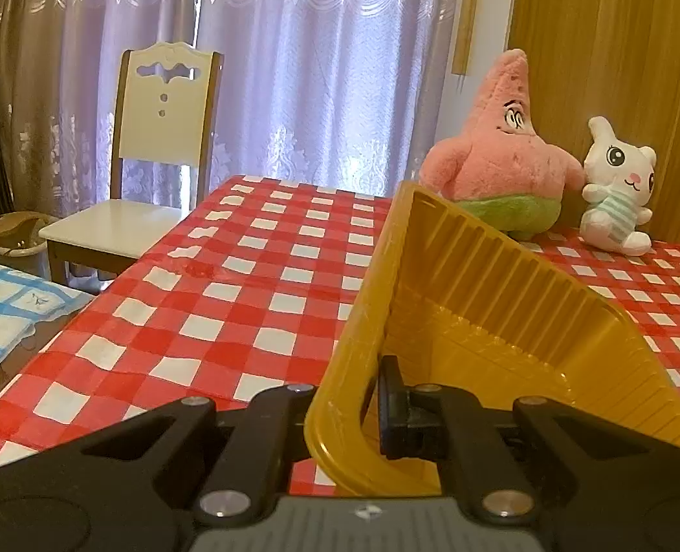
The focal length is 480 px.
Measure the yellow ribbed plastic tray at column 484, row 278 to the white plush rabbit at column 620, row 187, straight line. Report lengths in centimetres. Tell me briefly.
About 36.9 cm, straight-line.
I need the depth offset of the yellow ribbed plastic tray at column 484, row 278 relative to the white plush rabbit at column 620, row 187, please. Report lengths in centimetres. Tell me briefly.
My estimate is -22.4 cm.
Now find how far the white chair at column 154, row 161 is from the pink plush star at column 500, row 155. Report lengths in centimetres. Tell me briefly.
Roughly 130.1 cm in a straight line.
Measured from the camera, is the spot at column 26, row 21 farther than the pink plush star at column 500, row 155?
yes
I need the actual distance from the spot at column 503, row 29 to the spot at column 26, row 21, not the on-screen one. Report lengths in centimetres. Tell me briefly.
The distance is about 179.0 cm.
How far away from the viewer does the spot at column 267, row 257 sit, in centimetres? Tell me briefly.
Roughly 45.7 cm.
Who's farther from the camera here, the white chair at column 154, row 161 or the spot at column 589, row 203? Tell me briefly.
The white chair at column 154, row 161 is further.
